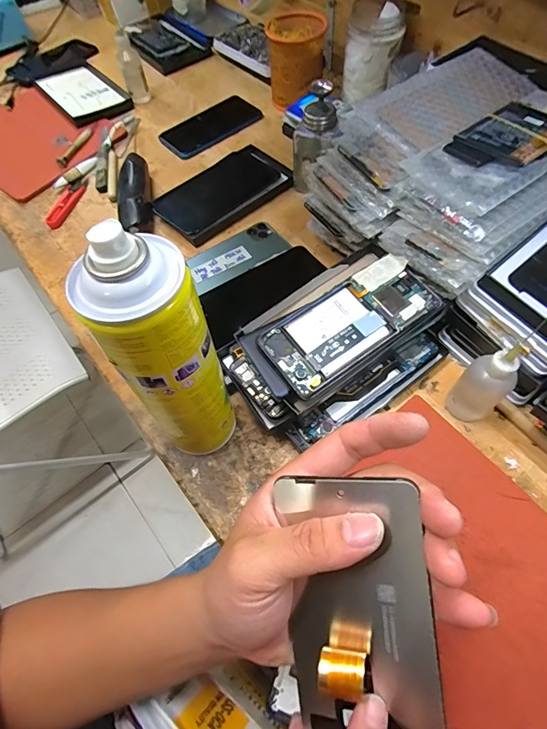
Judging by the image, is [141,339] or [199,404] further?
[199,404]

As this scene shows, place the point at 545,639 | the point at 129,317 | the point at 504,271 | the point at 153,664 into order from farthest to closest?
the point at 504,271
the point at 545,639
the point at 153,664
the point at 129,317

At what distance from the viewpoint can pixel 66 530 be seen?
99.1cm

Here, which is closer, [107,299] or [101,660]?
[107,299]

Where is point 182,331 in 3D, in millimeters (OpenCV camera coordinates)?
(-51, -18, 223)

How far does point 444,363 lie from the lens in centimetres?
39.6

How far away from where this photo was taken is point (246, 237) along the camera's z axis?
0.482 metres

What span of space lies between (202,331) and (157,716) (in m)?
0.280

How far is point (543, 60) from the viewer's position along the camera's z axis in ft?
1.384

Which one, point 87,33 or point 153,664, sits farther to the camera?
point 87,33

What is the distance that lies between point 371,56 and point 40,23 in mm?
606

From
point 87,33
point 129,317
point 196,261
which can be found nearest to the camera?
point 129,317

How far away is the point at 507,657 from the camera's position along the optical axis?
27.5cm

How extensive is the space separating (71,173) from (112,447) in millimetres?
754

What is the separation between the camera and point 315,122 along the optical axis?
45.1 cm

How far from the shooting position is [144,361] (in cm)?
22.5

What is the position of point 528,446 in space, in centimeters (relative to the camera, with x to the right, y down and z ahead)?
(22.4, 7.2, 35.1)

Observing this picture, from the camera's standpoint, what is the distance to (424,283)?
1.194 ft

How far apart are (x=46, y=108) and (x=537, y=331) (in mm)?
852

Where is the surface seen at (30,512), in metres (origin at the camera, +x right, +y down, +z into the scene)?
(-0.609, 0.371, 1.001)

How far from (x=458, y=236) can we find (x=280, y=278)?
0.649 feet

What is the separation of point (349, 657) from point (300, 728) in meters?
0.065

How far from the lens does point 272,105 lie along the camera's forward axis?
62.0 centimetres
